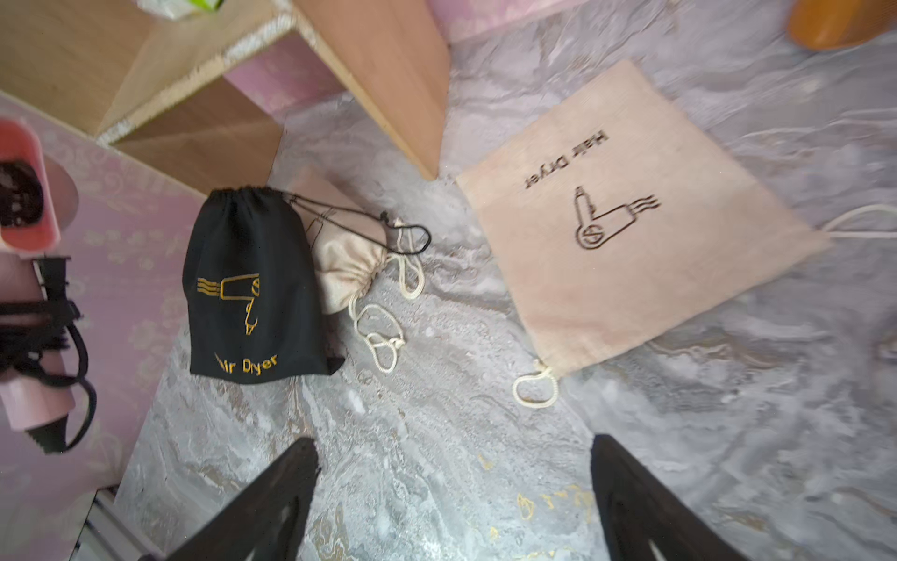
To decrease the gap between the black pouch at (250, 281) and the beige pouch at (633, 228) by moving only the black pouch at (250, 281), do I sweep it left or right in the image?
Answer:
right
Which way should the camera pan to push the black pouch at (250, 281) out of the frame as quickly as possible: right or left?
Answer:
right
